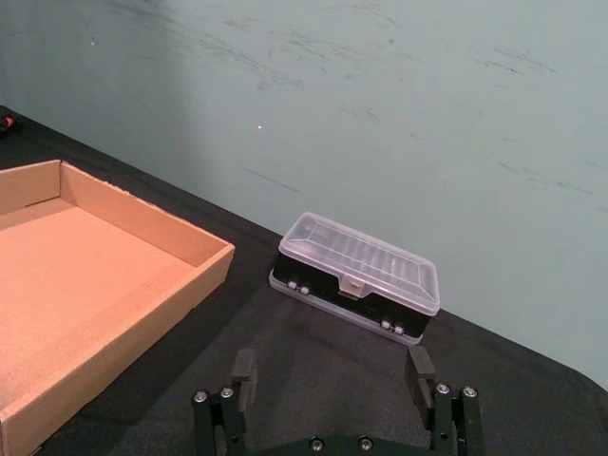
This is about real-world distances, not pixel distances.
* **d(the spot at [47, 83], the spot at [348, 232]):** 82.2 centimeters.
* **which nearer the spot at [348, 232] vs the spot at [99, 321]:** The spot at [99, 321].
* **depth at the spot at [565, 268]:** 59.6 centimeters.
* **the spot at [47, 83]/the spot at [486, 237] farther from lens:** The spot at [47, 83].
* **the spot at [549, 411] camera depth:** 33.0 centimeters.
